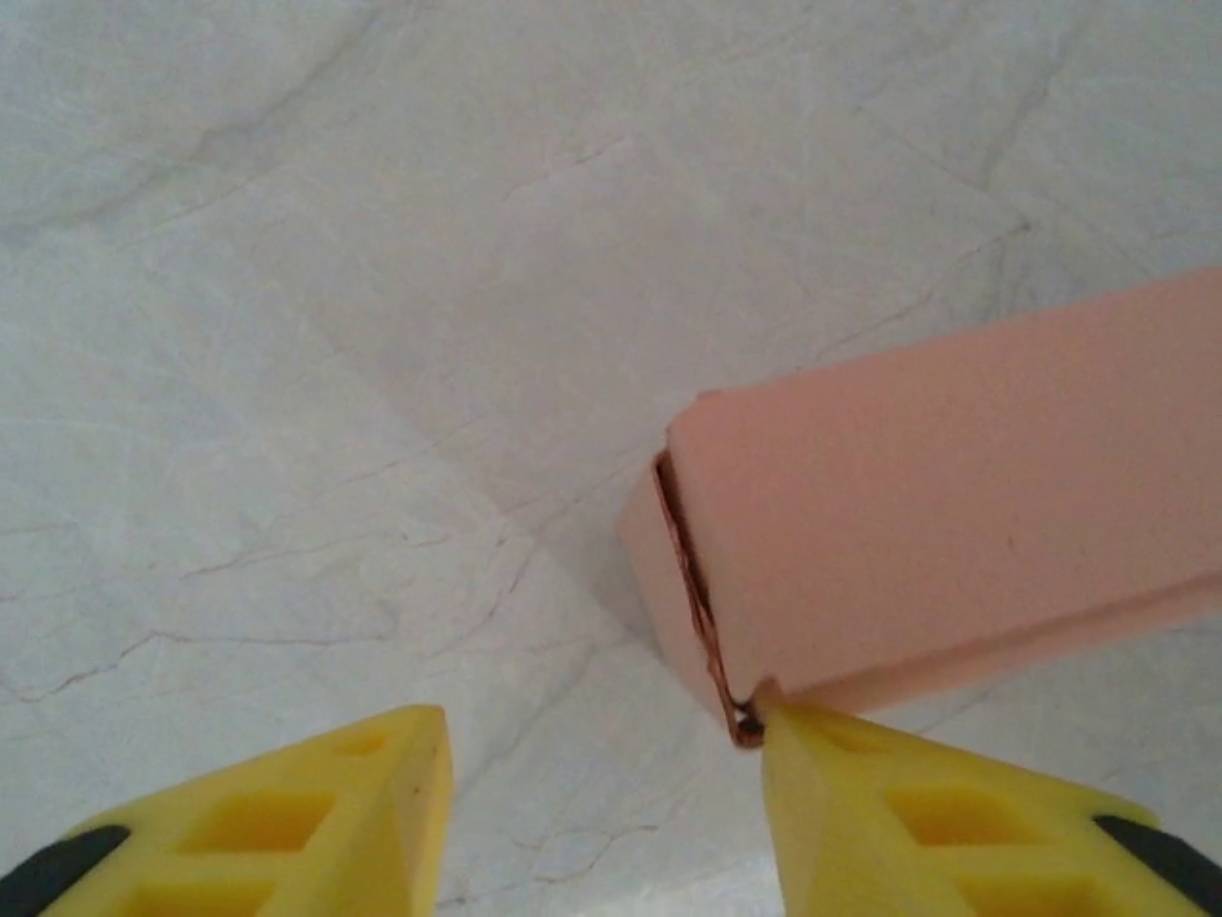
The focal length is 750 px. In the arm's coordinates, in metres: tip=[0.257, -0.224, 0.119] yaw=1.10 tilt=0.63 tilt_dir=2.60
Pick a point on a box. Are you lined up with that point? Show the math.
Box: at (881, 530)
Going straight down, the gripper lands at: (583, 667)
Offset right in the picture ~ 0.034 m
Offset up in the picture ~ 0.026 m
Picture right, in the arm's axes = (cos(yaw), sin(yaw)) = (cos(1.10), sin(1.10)) = (0.454, 0.891)
Picture up, in the arm's axes = (-sin(yaw), cos(yaw)) = (-0.891, 0.454)
Move = offset right * picture right + offset up * picture up = 0.034 * (0.454, 0.891) + 0.026 * (-0.891, 0.454) = (-0.008, 0.042) m
Goal = tip + move = (0.257, -0.224) + (-0.008, 0.042) = (0.249, -0.182) m
Length of the move = sqrt((-0.008)**2 + 0.042**2) = 0.043 m
Lined up (within 0.02 m)? 0.043 >= 0.02, so no
